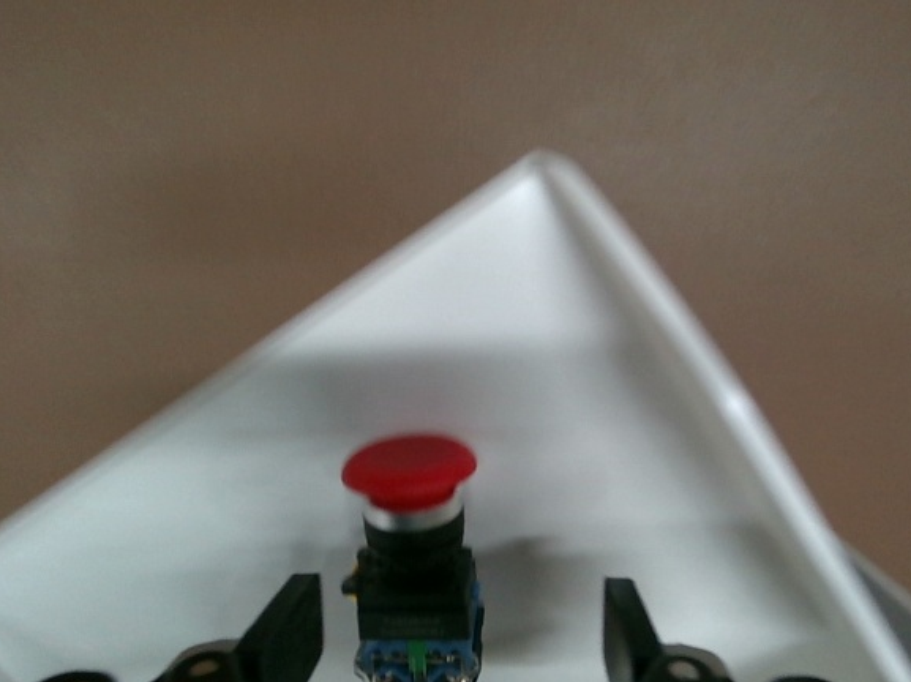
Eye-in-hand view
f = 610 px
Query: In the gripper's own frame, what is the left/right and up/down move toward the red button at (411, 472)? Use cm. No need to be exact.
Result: 2 to the left; 3 up
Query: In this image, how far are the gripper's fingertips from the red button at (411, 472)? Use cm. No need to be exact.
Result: 4
